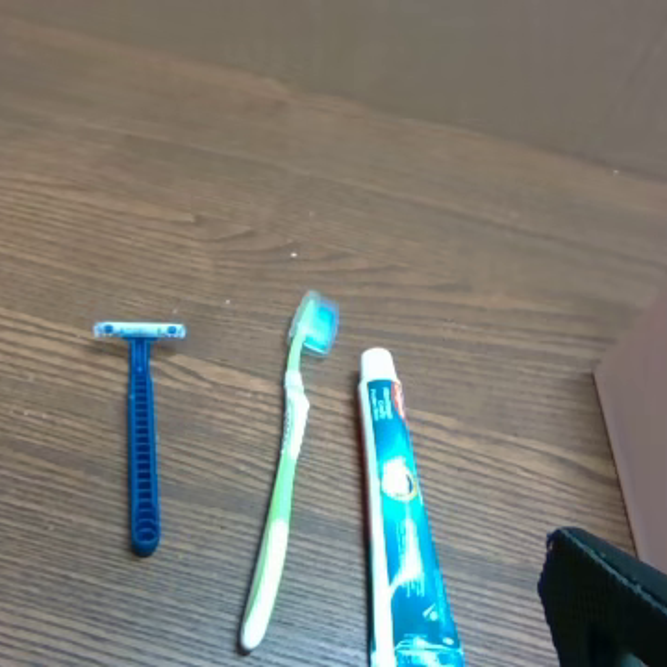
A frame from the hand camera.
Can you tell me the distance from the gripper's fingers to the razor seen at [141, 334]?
0.207 metres
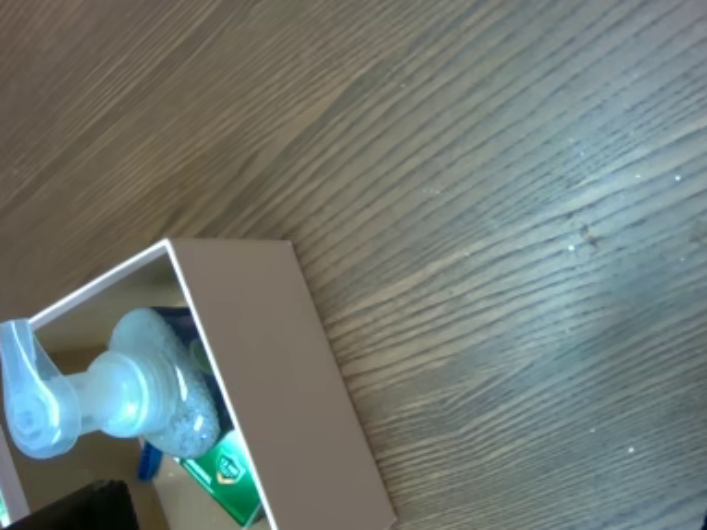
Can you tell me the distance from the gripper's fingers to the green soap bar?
0.313 metres
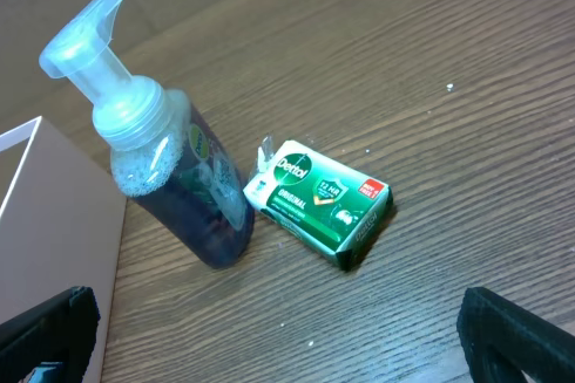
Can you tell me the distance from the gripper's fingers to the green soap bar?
0.147 metres
